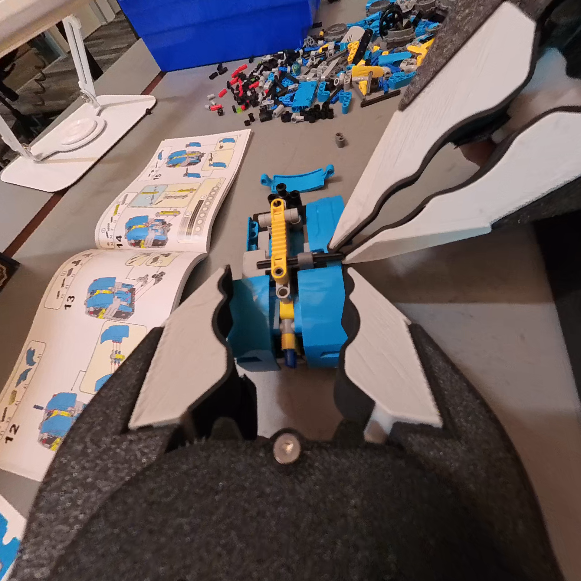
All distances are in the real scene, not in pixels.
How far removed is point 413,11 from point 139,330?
564 millimetres

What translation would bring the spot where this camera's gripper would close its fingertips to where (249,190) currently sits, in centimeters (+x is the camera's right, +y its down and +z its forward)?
(-4.3, -9.1, 10.4)

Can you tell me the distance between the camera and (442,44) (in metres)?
0.090

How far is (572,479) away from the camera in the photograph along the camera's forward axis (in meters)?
0.116

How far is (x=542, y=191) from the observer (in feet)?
0.290

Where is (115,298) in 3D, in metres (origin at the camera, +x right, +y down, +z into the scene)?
(-0.142, 0.006, 0.197)

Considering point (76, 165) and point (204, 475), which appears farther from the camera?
point (76, 165)

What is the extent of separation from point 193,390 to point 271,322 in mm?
66

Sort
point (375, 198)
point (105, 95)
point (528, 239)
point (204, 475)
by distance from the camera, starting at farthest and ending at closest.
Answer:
1. point (105, 95)
2. point (528, 239)
3. point (375, 198)
4. point (204, 475)

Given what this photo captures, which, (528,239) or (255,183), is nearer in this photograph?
(528,239)

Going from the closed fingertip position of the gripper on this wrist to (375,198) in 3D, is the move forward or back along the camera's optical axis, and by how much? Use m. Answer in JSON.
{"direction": "back", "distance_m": 0.043}

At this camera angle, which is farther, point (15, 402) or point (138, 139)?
point (138, 139)

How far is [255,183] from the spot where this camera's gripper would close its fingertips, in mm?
151

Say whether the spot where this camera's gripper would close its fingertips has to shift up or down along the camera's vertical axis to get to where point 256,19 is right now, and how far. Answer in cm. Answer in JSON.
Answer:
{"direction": "up", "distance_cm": 38.6}

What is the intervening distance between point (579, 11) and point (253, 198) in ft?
0.706

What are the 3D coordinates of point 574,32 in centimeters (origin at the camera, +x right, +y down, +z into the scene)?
(9.6, -8.7, 8.3)

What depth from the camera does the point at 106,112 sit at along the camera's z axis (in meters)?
0.402

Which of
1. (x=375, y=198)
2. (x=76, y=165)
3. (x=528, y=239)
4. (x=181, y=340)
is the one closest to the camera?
(x=181, y=340)

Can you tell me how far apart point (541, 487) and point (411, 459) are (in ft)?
0.430

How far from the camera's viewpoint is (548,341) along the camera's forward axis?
14.4 centimetres

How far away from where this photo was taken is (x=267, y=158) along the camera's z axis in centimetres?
27.6

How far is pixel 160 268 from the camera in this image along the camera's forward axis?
20.3cm

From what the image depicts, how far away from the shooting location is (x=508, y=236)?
17.9 cm

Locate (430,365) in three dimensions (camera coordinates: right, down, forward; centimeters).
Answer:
(4.3, 2.3, 7.5)

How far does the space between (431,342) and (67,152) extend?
20.56 inches

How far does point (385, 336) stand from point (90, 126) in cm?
51.5

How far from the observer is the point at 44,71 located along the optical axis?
2.766 metres
